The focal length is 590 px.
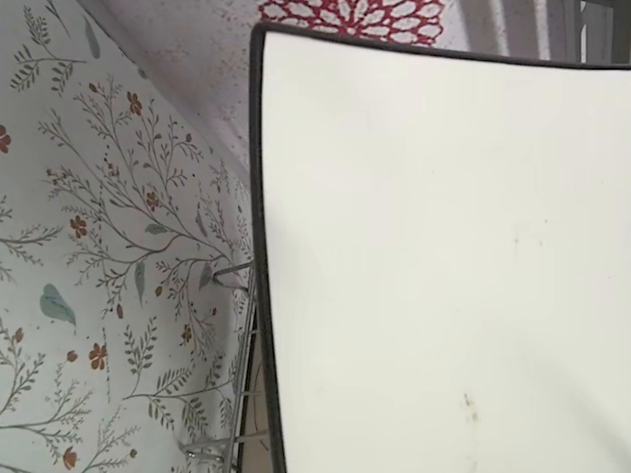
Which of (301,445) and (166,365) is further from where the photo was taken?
(166,365)

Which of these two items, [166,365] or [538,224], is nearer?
[538,224]

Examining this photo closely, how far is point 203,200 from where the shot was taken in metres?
0.556

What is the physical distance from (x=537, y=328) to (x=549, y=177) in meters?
0.062

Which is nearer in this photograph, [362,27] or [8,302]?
[8,302]

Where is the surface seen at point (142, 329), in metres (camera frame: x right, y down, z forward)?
(-0.128, 0.063, 0.437)

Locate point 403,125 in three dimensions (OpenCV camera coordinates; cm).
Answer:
(3.0, -3.7, 20.4)

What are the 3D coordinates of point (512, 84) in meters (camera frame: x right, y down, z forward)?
(0.080, -0.059, 0.237)

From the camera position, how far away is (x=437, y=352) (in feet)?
0.705

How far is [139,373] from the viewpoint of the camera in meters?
0.426

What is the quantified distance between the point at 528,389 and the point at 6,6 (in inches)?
14.31

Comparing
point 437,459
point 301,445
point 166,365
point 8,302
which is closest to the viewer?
point 301,445

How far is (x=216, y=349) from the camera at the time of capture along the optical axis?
20.90 inches

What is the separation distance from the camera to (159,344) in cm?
45.3

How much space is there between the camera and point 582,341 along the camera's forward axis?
0.885 ft

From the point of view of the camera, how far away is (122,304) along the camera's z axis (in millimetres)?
423

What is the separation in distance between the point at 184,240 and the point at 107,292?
0.110 m

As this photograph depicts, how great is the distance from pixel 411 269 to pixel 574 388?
0.114 metres

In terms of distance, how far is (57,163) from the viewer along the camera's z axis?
1.264 feet

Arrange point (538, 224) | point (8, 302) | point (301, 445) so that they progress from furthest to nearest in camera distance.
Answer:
1. point (8, 302)
2. point (538, 224)
3. point (301, 445)

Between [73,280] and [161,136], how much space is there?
165mm

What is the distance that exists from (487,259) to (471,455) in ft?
0.229

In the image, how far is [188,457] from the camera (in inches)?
18.32
